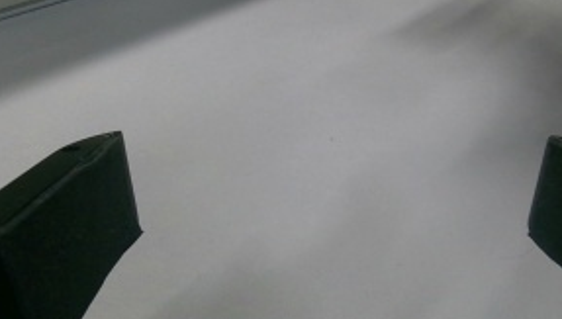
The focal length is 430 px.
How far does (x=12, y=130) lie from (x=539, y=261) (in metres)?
0.200

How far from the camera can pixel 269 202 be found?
6.03 inches

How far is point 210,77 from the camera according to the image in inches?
7.47

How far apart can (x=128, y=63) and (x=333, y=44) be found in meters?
0.099

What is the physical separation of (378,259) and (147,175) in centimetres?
8.7

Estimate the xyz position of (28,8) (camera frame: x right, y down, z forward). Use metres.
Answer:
(-0.114, -0.068, 0.195)

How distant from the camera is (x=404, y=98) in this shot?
19.8cm

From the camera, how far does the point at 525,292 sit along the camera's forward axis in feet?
0.474

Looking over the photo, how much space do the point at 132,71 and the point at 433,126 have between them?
13.5 centimetres

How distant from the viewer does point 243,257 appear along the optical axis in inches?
5.46

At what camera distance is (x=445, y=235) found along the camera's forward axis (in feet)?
0.507

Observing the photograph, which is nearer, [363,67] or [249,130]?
[249,130]

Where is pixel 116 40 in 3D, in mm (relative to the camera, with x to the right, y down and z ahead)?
(-74, -54, 196)

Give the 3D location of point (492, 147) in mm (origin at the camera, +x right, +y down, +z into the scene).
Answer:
(95, -5, 186)

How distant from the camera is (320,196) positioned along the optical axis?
0.158 metres

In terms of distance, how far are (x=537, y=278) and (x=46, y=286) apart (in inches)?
6.09

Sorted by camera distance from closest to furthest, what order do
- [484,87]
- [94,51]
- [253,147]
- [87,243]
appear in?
[87,243] < [253,147] < [94,51] < [484,87]

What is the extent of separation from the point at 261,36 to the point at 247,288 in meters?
0.129

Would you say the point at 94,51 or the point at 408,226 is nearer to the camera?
the point at 408,226

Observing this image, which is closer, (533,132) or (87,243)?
(87,243)

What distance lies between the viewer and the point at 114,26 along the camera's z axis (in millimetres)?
201

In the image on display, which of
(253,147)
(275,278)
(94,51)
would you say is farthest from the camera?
(94,51)

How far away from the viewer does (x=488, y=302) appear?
0.460 ft
